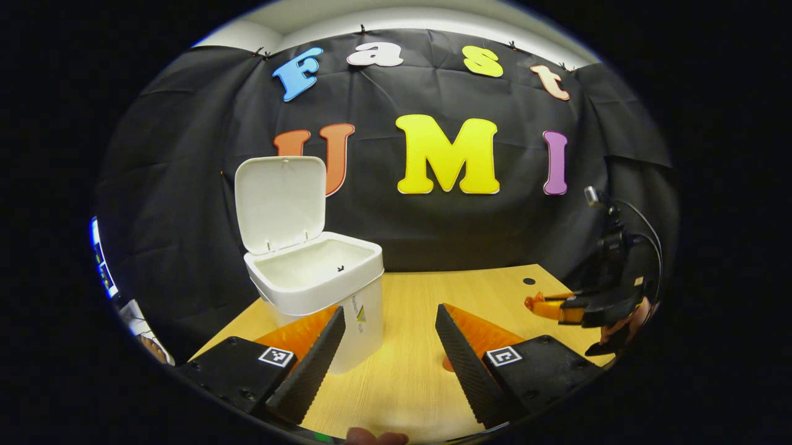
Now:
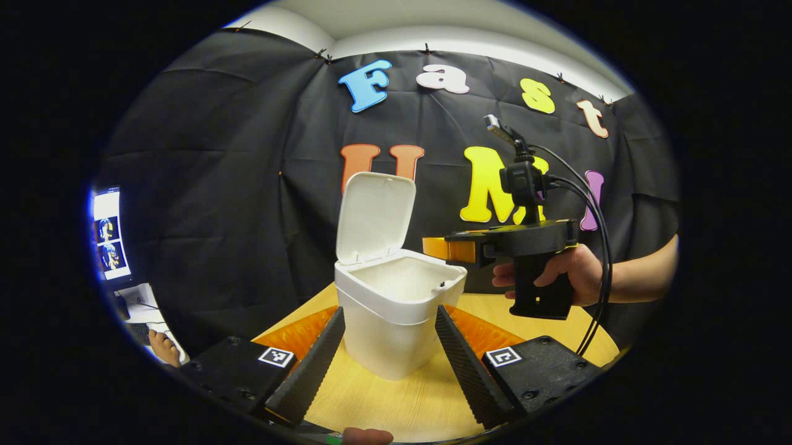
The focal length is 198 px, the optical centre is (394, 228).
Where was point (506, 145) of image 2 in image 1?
[443, 110]
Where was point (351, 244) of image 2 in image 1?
[262, 233]
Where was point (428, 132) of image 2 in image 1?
[358, 108]
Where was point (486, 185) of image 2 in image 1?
[424, 153]
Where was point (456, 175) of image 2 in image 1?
[390, 147]
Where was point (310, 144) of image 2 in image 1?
[246, 139]
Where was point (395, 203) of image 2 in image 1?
[299, 184]
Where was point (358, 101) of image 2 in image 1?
[289, 90]
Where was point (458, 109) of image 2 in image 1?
[389, 81]
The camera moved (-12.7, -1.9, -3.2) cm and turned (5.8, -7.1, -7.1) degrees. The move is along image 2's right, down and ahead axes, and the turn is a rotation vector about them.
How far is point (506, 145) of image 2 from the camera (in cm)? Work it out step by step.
Match in image 1: (443, 110)
Lens distortion: too large to triangulate
Estimated depth: about 60.5 cm
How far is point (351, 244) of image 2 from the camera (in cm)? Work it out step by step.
Match in image 1: (262, 233)
Lens distortion: too large to triangulate
Estimated depth: about 35.3 cm
